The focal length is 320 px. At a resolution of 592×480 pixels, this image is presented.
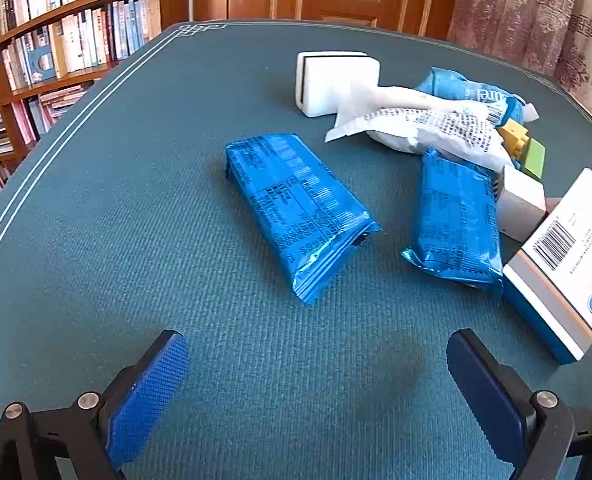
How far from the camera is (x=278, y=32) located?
39.0cm

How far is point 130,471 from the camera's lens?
0.082 m

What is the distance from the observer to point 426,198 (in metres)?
0.143

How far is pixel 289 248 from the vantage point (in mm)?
127

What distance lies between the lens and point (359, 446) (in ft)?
0.310

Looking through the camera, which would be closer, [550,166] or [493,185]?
[493,185]

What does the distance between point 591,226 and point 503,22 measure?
64.0cm

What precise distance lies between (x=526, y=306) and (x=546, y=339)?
22mm

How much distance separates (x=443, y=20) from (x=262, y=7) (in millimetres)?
595

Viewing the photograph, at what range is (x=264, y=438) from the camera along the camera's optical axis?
9.6 cm

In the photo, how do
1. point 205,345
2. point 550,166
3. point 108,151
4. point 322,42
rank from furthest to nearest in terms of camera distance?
point 322,42 → point 550,166 → point 108,151 → point 205,345

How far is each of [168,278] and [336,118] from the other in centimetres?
16.9

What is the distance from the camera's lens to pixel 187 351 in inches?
4.42

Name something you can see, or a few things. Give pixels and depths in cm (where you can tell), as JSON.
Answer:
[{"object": "crumpled white wrapper", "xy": [425, 126], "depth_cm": 17.7}, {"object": "white block", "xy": [335, 83], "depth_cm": 20.9}, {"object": "blue bag", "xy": [466, 90], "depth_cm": 21.7}, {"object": "blue packet", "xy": [297, 208], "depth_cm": 13.8}, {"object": "bookshelf", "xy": [35, 49]}]

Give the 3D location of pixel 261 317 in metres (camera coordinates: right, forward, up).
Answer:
(-0.014, 0.127, -0.032)

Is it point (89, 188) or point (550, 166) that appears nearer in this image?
point (89, 188)

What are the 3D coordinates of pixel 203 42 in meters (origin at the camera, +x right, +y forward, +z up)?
(-0.132, 0.359, 0.270)

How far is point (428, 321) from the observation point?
5.01 inches
